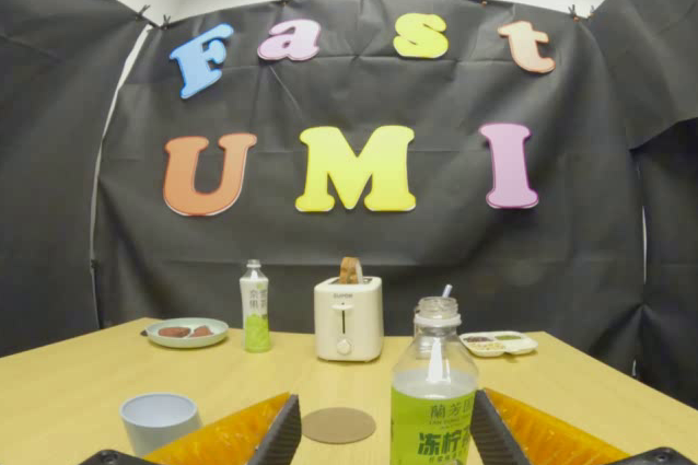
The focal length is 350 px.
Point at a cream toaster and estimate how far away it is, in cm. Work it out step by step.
Position in the image: (349, 333)
Edges: (314, 318), (382, 318)
Apparent span = 382 - 314 = 68 px
True span ≈ 13.1 cm
Distance = focal length × true span / apparent span = 350 × 13.1 / 68 = 67.4 cm
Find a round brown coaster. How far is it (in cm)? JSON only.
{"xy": [334, 426], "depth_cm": 39.3}
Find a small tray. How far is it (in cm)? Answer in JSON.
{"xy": [490, 344], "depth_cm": 74.1}
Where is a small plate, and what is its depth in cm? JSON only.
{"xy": [212, 338], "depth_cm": 70.4}
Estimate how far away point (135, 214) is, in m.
0.918
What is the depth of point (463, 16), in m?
0.964
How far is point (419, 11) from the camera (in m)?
0.968
